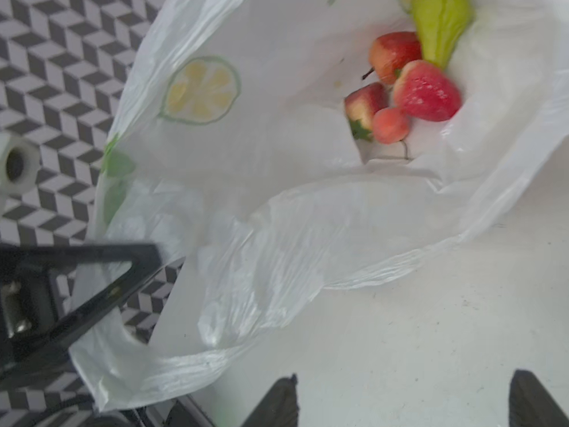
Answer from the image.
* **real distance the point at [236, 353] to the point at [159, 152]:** 13.1 centimeters
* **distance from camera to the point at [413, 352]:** 30.1 centimeters
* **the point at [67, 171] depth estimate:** 60.3 centimeters
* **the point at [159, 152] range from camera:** 27.4 centimeters
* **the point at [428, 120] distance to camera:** 35.0 centimeters
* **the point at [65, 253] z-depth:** 25.2 centimeters
